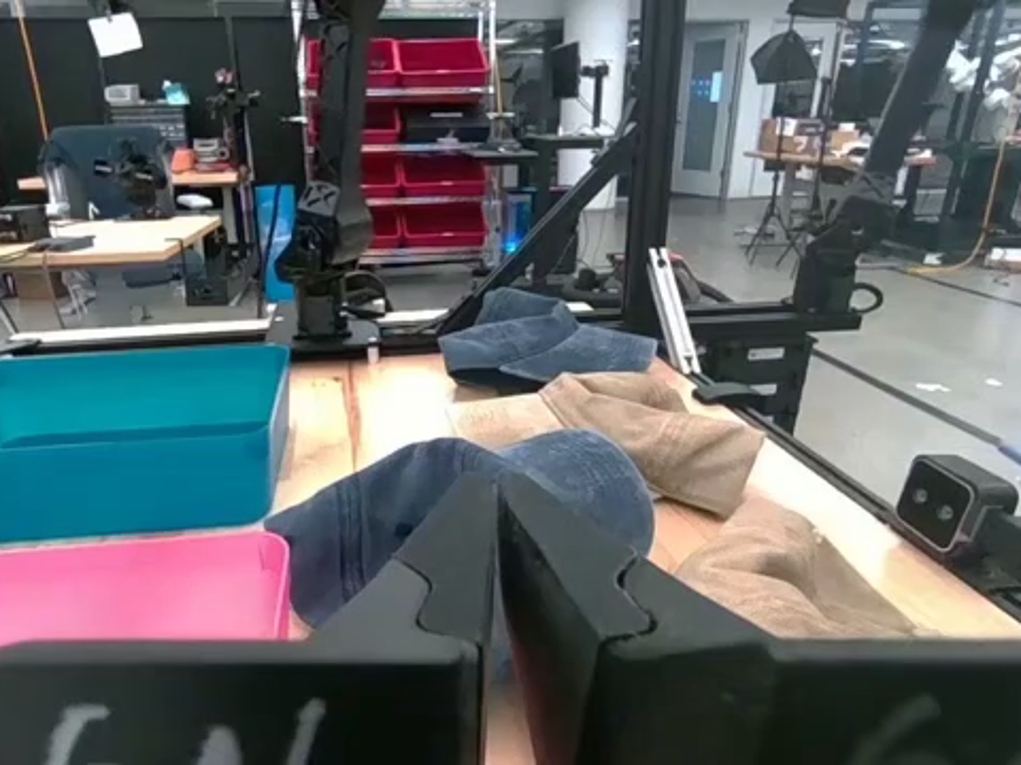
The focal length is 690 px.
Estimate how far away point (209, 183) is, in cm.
335.9
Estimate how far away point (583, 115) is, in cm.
355.6
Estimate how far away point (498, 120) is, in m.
3.506
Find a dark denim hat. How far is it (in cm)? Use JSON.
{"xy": [528, 343], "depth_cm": 68.2}
